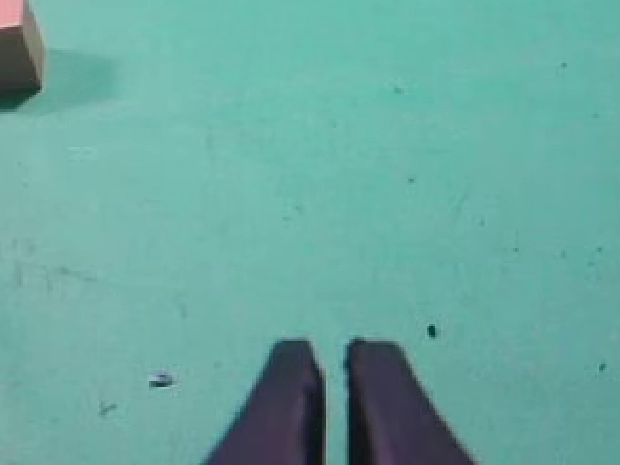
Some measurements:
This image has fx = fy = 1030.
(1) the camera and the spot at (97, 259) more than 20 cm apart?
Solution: yes
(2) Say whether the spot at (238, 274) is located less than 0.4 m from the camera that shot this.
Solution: yes
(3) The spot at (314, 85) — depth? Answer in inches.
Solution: 14.2 in
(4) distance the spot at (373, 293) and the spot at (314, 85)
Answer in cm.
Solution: 9.6 cm
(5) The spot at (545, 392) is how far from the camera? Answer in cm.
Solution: 27.0 cm
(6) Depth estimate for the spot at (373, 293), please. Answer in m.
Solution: 0.297 m
